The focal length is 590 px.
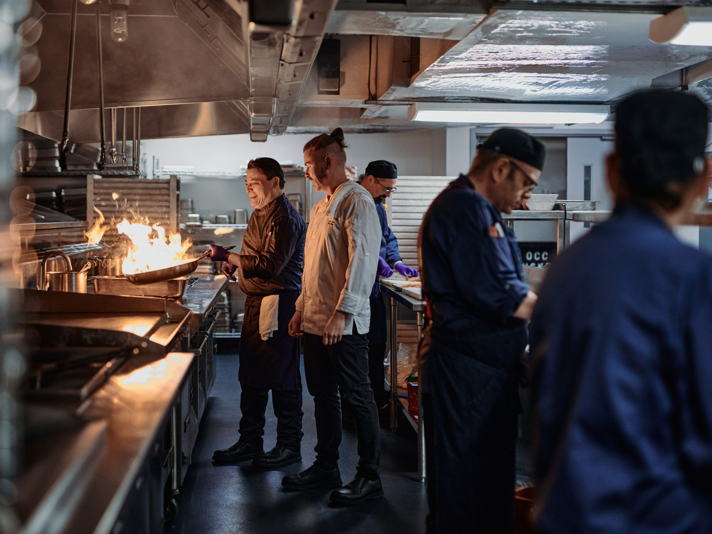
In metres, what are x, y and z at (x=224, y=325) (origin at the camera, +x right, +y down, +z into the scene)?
(-1.40, 0.62, 6.28)

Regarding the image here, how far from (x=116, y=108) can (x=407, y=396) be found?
3.03m

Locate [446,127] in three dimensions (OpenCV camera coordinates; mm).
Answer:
(1021, -1572, 6622)

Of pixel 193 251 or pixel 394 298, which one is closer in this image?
pixel 394 298

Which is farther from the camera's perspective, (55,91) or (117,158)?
(117,158)

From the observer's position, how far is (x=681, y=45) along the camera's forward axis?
274 centimetres

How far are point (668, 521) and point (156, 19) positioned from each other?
352 cm

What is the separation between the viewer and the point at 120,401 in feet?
4.63

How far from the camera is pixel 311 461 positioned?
3.36m

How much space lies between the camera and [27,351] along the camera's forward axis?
1.67 metres

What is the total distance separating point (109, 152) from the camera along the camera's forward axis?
395cm

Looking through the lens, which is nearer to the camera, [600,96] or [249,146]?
[600,96]

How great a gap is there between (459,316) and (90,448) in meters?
1.20

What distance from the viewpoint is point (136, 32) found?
3442 mm

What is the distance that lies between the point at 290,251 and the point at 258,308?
37 cm

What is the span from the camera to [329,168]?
2920 millimetres

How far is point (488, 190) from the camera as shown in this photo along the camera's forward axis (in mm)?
2005

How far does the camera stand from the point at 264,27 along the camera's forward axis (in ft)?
6.17

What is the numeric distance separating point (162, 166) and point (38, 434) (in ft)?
19.1

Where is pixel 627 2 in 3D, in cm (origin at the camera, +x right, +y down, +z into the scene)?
(104, -101, 224)

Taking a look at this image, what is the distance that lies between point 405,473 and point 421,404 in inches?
45.4

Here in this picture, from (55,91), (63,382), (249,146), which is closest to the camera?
(63,382)

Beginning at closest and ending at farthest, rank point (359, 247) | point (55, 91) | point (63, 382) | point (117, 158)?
point (63, 382) → point (359, 247) → point (55, 91) → point (117, 158)
